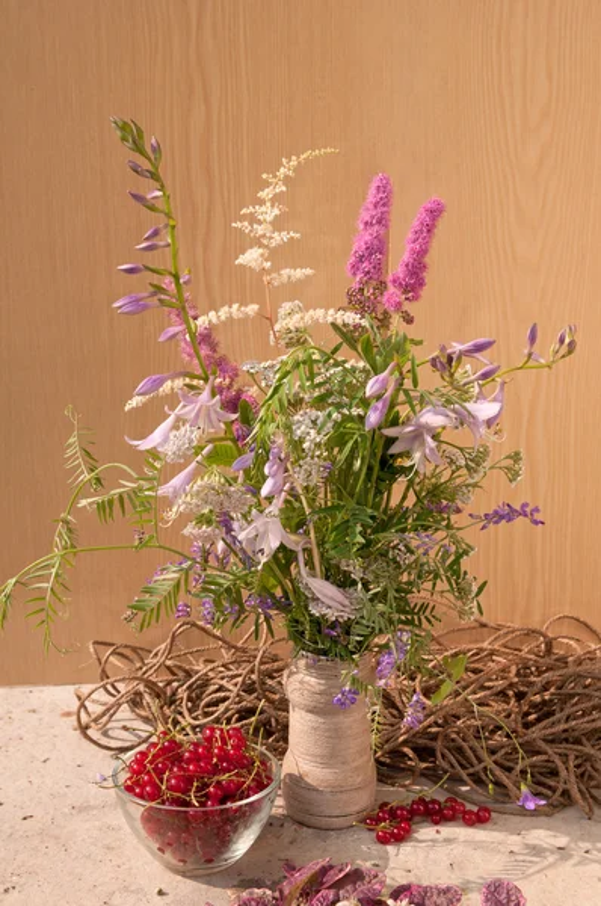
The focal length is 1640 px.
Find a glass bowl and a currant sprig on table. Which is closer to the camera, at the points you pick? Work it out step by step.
Glass bowl: at (198, 826), depth: about 109.9 cm
Currant sprig on table: at (416, 810), depth: about 121.9 cm
Compare the depths: 109.9 < 121.9
Closer: glass bowl
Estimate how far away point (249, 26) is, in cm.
139.1
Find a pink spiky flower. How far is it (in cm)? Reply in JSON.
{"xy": [414, 258], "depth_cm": 111.7}
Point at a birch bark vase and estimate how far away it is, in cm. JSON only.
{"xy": [326, 748], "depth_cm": 118.6}
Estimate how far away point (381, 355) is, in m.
1.097
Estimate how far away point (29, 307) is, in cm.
142.4
